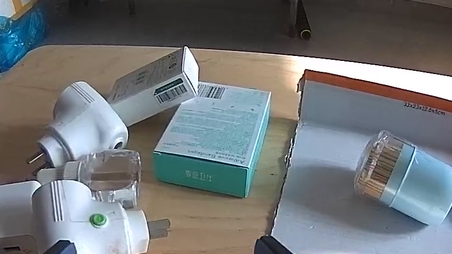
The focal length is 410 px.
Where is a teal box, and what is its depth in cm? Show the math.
Position in the image: (214, 141)
Endpoints: (166, 127), (261, 146)
Span in pixels = √((261 − 166)² + (146 − 127)²) = 97 px
Physical span ≈ 6.9 cm
Distance = focal length × physical span ÷ span in pixels = 410 × 6.9 ÷ 97 = 29.2 cm
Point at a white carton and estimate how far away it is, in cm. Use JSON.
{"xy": [155, 88], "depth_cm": 31.3}
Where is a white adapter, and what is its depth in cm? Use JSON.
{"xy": [81, 131], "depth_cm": 28.8}
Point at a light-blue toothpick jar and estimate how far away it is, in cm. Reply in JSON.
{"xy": [407, 177], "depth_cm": 22.7}
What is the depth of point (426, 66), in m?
1.098
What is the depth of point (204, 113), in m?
0.307
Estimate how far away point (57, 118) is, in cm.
29.5
